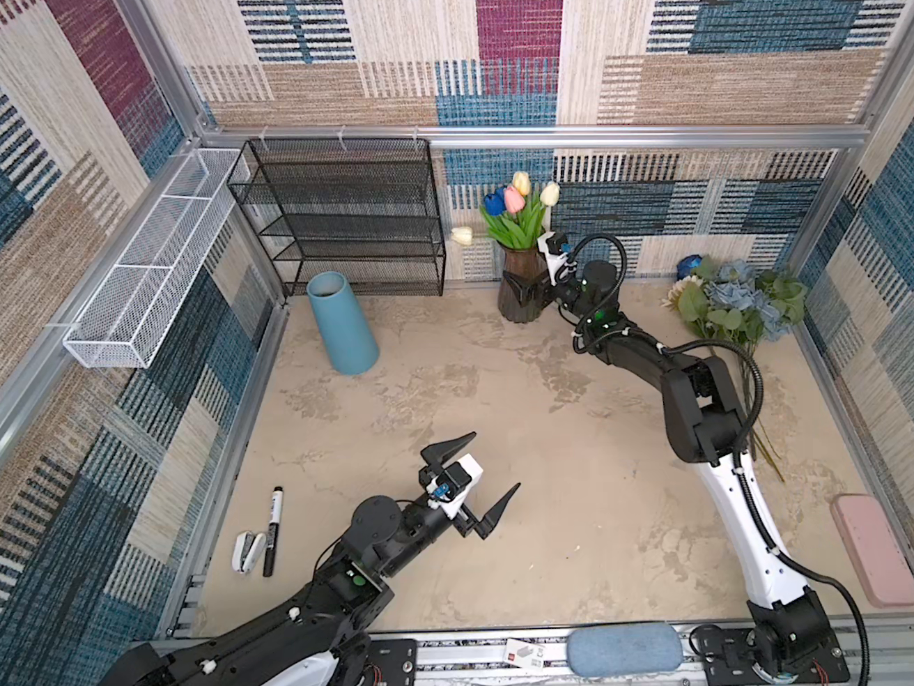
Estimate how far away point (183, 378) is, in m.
0.908
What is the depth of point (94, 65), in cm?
73.1
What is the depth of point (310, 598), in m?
0.585
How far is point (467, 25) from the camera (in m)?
0.836
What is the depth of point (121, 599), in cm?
75.4
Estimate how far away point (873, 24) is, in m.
0.860
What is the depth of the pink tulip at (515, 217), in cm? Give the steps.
Actual size ~ 11.7 cm
Edge pixels: (515, 187), (515, 247)
Size in the image = 247 - 187 = 60 px
Focal length ~ 530 px
Distance = focal length * actual size / size in the image = 530 * 11.7 / 60 = 103.3 cm
